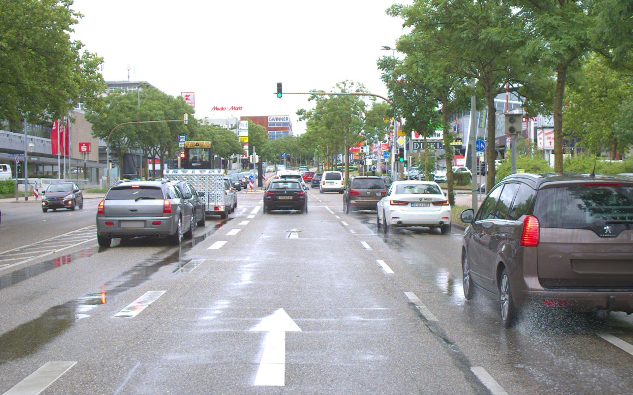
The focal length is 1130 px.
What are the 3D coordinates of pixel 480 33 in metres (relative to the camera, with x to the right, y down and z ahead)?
(3.64, -3.48, 24.74)

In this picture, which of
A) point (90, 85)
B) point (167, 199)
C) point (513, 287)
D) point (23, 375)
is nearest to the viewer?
point (23, 375)

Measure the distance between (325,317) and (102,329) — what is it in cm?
250

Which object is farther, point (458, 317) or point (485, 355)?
point (458, 317)

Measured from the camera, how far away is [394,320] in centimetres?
1240

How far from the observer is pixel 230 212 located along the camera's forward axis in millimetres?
41093

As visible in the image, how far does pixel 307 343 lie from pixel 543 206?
2.78 metres

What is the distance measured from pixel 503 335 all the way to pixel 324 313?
2472 millimetres

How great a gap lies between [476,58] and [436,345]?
2078 cm

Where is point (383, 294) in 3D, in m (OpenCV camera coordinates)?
(0.92, 1.33, 15.07)

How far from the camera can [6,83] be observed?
41986 millimetres

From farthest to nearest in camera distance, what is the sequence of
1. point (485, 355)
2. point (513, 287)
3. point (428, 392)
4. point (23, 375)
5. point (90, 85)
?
point (90, 85) > point (513, 287) > point (485, 355) > point (23, 375) > point (428, 392)

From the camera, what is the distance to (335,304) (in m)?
13.8

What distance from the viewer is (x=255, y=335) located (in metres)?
11.1

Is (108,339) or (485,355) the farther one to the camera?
(108,339)

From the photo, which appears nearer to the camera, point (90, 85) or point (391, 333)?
point (391, 333)

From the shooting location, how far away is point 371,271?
1855 cm

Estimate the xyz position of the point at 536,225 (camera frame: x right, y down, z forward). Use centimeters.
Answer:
(215, 31, 1093)

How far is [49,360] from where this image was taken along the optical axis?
9523mm

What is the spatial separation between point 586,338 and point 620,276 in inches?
28.1

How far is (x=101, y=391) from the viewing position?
27.0 ft

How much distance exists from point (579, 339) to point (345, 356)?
2.34 meters

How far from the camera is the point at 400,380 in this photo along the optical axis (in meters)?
8.70
